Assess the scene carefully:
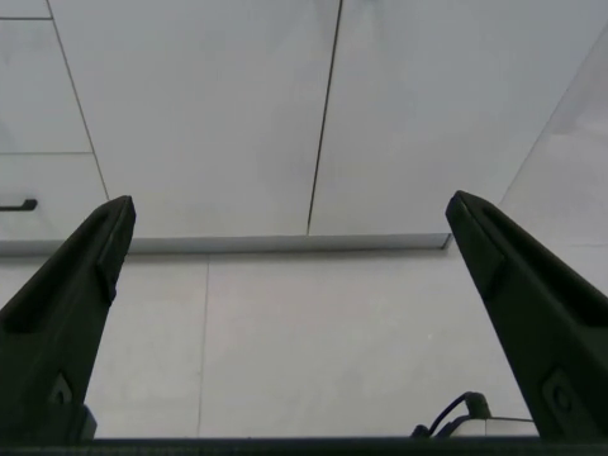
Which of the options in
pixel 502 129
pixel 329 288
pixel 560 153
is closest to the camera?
pixel 502 129

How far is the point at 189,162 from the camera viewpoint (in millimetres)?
696

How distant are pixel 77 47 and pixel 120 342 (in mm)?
518

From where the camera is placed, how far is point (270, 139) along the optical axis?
692 mm

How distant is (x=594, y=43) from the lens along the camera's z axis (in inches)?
25.30

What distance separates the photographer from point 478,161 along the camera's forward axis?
77.8 cm

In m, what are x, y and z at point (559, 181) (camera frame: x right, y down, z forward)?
(0.755, -0.136, 1.296)

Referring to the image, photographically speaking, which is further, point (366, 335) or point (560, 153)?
point (560, 153)

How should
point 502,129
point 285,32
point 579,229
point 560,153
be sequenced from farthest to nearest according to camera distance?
point 560,153, point 579,229, point 502,129, point 285,32

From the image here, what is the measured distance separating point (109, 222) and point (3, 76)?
63.2 centimetres

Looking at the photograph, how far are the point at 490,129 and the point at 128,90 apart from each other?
59.6 centimetres

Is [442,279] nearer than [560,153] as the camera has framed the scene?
Yes

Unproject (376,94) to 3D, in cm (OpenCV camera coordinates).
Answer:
(11.1, -20.7, 65.7)

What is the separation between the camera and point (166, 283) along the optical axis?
2.804 feet

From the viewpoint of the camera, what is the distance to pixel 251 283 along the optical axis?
2.889 ft

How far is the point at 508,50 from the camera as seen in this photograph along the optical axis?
0.637 m

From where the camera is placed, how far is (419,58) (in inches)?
24.67

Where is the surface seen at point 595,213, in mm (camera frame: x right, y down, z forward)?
(808, -40, 1218)

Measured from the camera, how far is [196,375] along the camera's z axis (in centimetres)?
73.0

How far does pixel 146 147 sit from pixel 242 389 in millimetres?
455

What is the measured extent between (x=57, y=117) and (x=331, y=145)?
44.2 centimetres

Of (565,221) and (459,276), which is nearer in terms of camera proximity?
(459,276)

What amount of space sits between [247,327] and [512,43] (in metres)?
0.651
